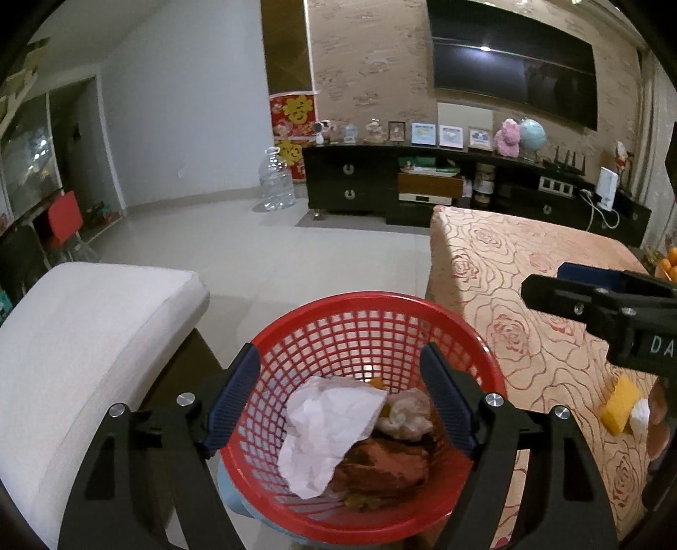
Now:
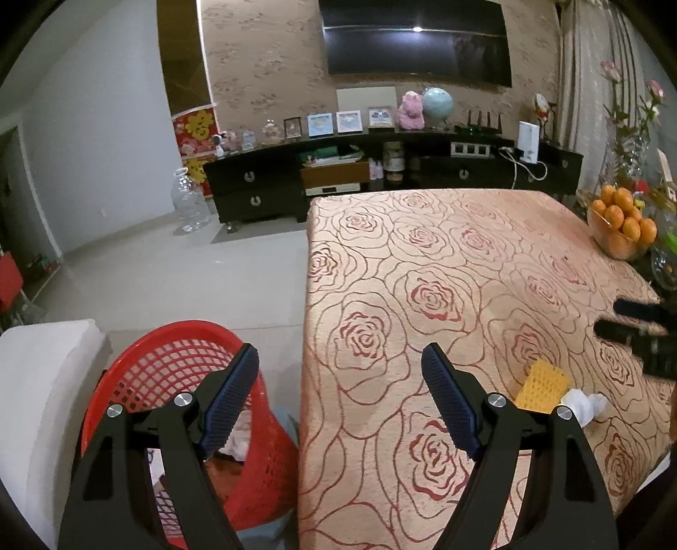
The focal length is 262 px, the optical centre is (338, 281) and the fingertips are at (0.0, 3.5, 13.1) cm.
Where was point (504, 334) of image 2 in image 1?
[600, 352]
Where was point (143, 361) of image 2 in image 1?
[311, 326]
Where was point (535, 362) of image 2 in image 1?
[619, 376]
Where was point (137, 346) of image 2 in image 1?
[308, 310]
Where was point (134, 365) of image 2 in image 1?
[300, 328]
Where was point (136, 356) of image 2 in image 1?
[304, 319]
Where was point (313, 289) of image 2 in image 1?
[463, 288]
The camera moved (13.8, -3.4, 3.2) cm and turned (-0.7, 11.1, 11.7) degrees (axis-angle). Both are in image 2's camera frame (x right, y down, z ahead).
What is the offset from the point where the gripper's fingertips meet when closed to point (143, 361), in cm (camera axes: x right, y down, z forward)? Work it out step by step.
Same point in image 1: (311, 326)
Lens distortion: too large to triangulate
Estimated depth ≈ 20.6 cm
Right of the camera ≈ -20.1 cm
Down from the camera ≈ 8.3 cm
Offset = (right, down, depth) − fingertips = (-20.1, 8.3, 20.6) − (0.0, 3.5, 13.1) = (-20.1, 4.8, 7.5) cm
Between the fingers? no
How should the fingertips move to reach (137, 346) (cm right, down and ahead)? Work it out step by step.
Same point in image 1: (308, 310)
Lens distortion: too large to triangulate
Estimated depth ≈ 20.1 cm
Right of the camera ≈ -20.3 cm
Down from the camera ≈ 6.6 cm
Offset = (right, down, depth) − fingertips = (-20.3, 6.6, 20.1) − (0.0, 3.5, 13.1) = (-20.3, 3.1, 7.0) cm
Between the fingers? no
